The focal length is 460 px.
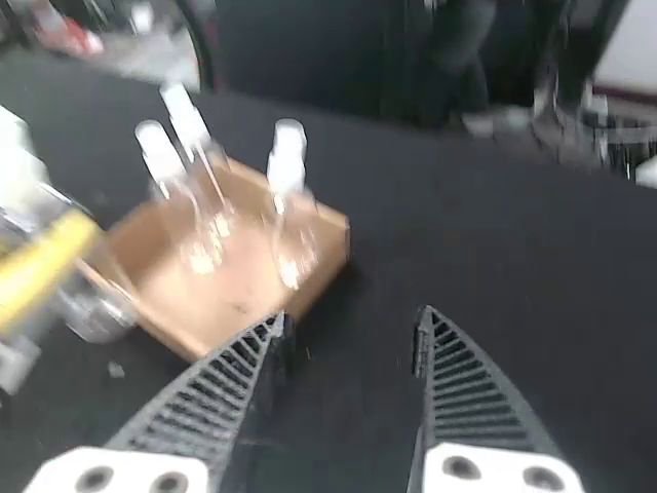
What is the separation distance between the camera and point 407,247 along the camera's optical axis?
1.286ft

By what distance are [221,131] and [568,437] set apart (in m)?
0.399

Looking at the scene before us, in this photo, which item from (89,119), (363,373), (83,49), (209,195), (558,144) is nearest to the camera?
(363,373)

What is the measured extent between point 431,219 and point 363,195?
0.212 feet

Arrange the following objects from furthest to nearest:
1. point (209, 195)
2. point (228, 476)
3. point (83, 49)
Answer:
point (83, 49), point (209, 195), point (228, 476)

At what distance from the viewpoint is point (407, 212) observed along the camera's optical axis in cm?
41.3

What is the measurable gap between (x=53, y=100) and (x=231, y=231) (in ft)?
0.952

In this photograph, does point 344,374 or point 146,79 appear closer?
point 344,374

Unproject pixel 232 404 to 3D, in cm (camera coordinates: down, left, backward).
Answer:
(3.3, 1.8, -9.3)

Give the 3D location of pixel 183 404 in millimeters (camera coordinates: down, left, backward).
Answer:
(32, 27, -92)

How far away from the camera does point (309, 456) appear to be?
12.03 inches

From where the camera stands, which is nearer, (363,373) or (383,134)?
(363,373)

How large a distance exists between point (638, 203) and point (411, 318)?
23.0cm

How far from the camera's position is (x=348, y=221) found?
41.0cm

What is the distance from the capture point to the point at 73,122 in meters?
0.498

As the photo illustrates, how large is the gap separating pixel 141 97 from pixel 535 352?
46.4 cm

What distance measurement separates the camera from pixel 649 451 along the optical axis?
29.7cm

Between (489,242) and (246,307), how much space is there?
0.207 m

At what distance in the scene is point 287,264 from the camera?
385mm

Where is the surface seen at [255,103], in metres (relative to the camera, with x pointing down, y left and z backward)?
(-0.149, 0.073, -0.503)

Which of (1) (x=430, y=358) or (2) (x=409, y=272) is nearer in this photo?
(1) (x=430, y=358)

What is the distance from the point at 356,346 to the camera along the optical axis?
345 mm

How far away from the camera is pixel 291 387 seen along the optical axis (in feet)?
1.085
